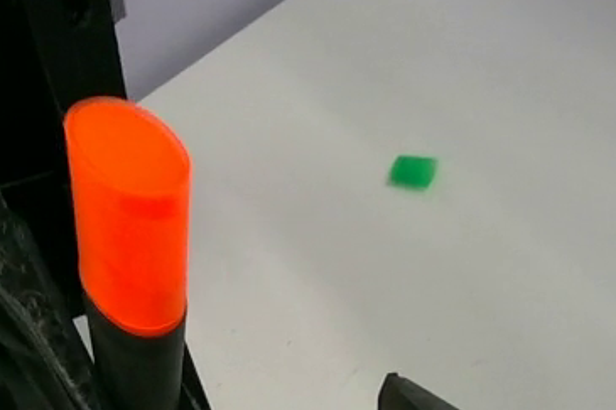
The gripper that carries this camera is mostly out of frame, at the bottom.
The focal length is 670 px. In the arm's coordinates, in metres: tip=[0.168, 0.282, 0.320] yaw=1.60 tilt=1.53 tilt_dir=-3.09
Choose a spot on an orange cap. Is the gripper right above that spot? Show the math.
Orange cap: at (134, 285)
Where the gripper would land: (195, 393)
Error right in the image: about 0.005 m, after correcting for the viewing angle (in raw pixels, the point is left of the landing spot)
Error up in the image: about 0.000 m
Image right, in the arm's axes = (cos(yaw), sin(yaw)) = (cos(1.60), sin(1.60)) = (-0.029, 1.000)
Image up, in the arm's axes = (-sin(yaw), cos(yaw)) = (-1.000, -0.029)
Move = error right * image right + error up * image up = 0.005 * (-0.029, 1.000) + 0.000 * (-1.000, -0.029) = (0.000, 0.005) m
Target = tip + move = (0.168, 0.282) + (0.000, 0.005) = (0.168, 0.287) m
Distance to move = sqrt(0.000^2 + 0.005^2) = 0.005 m
Lined up (within 0.02 m)? 0.005 < 0.02, so yes
